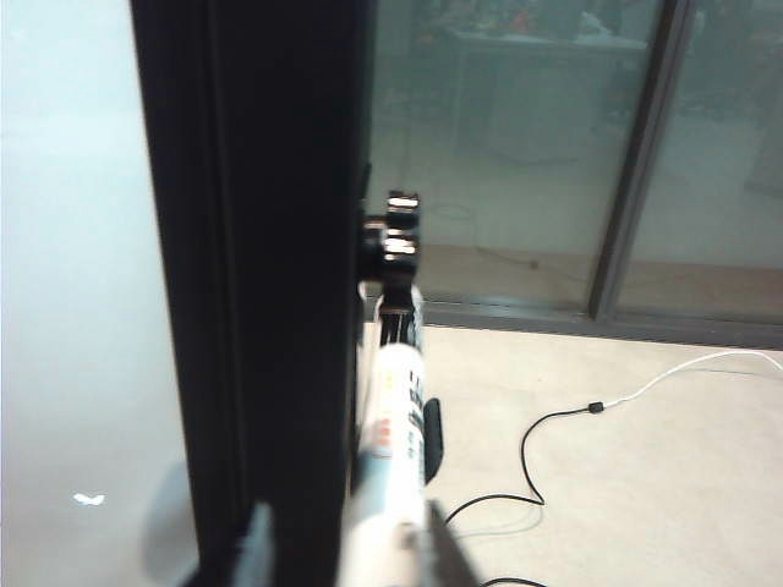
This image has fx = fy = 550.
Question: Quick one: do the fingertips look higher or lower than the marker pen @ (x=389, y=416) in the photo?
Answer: lower

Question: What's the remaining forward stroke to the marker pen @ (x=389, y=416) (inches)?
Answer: 1.1

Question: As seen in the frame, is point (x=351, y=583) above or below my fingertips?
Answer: below

